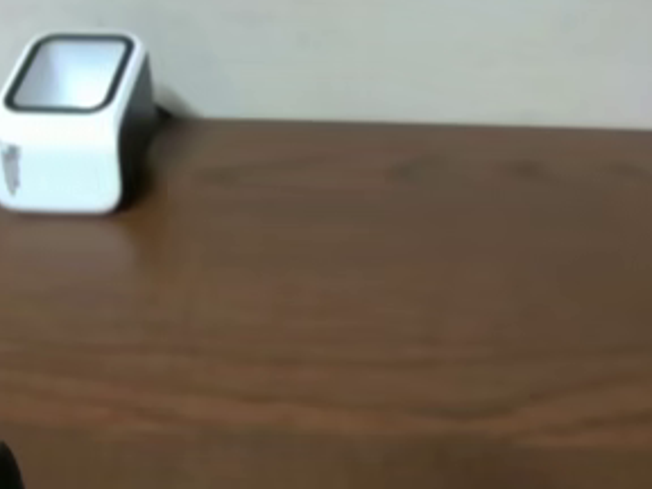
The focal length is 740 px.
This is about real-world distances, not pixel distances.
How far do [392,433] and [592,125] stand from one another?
389 mm

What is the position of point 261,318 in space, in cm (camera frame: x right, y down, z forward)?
(-3.3, 3.9, 39.5)

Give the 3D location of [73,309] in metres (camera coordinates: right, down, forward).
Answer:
(-0.135, 0.035, 0.407)

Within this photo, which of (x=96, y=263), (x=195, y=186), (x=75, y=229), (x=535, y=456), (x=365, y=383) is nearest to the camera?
(x=535, y=456)

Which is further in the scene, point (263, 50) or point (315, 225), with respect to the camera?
point (263, 50)

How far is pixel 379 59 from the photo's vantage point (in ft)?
1.939

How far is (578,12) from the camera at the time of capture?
55.6 cm

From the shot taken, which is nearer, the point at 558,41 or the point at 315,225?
the point at 315,225

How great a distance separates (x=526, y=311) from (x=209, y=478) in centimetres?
18.7

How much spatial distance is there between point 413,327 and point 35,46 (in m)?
0.336

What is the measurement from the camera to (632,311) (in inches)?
15.24

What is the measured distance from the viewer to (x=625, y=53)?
1.864 ft

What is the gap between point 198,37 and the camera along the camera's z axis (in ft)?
1.954

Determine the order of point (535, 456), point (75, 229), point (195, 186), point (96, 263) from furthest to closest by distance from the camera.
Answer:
1. point (195, 186)
2. point (75, 229)
3. point (96, 263)
4. point (535, 456)

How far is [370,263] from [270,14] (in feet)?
0.821

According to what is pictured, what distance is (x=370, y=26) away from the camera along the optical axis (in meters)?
0.577

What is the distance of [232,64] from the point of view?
1.988 ft

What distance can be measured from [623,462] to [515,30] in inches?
14.75

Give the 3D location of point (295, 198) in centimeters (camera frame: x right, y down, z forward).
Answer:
(-1.9, -3.2, 50.5)

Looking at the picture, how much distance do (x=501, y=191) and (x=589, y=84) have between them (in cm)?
15.3

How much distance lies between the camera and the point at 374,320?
1.276ft

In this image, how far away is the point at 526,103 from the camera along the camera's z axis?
59.9 centimetres

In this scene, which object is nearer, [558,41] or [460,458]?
[460,458]
